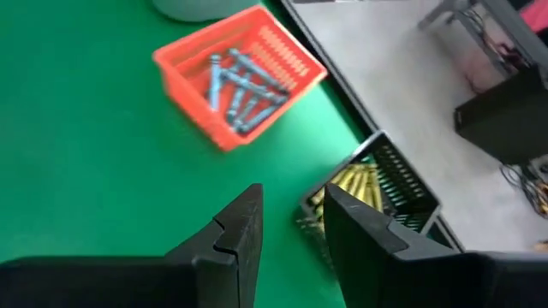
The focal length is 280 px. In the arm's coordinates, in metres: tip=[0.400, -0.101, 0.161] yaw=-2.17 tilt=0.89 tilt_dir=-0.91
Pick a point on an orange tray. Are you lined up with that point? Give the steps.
Orange tray: pixel (283, 53)
Going straight down, the gripper lands at: (218, 253)
Offset right in the image ≈ 0.049 m
Offset up in the image ≈ 0.226 m
Image right, in the arm's axes = (cos(yaw), sin(yaw)) = (cos(-2.17), sin(-2.17)) = (-0.564, -0.826)
Image up, in the arm's axes = (-sin(yaw), cos(yaw)) = (0.826, -0.564)
Move = offset right · image right + offset up · image up = 0.049 · (-0.564, -0.826) + 0.226 · (0.826, -0.564) = (0.159, -0.168) m
Target = tip + move = (0.400, -0.101) + (0.159, -0.168) = (0.559, -0.269) m
Distance to move = √(0.159² + (-0.168)²) = 0.231 m
Lined up (within 0.02 m)? 0.231 ≥ 0.02, so no
